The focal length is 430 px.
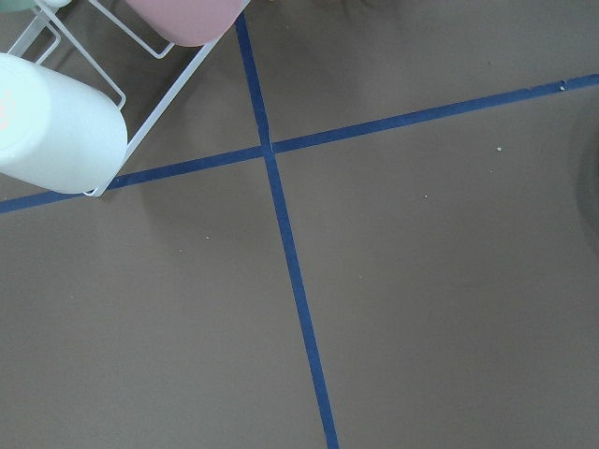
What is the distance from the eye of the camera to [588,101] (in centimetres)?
38.1

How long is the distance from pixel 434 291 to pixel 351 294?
7.3 cm

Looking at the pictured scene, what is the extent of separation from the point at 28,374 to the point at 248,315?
19.8 centimetres

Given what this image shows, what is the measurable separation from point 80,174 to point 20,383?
0.226 m

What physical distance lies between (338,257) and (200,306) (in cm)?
12.7

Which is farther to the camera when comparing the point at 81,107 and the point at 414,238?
the point at 414,238

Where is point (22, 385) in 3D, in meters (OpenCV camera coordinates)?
(-0.240, 0.139, 0.375)

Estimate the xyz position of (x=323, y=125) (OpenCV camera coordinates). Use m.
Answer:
(0.021, -0.088, 0.378)

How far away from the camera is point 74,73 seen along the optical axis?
37.5 centimetres

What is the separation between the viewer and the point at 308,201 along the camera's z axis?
1.240ft

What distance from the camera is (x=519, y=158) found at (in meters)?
0.380

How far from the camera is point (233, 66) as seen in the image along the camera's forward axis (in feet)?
1.240

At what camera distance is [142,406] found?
14.81 inches

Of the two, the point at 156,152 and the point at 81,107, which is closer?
the point at 81,107

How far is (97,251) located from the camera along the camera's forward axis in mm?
376

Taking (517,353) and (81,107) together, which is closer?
(81,107)

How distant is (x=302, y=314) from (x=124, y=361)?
6.27 inches

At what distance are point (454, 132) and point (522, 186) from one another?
76mm

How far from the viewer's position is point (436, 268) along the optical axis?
379 millimetres

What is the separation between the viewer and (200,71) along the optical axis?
14.87 inches

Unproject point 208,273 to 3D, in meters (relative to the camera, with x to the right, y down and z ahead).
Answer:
(-0.079, 0.041, 0.377)
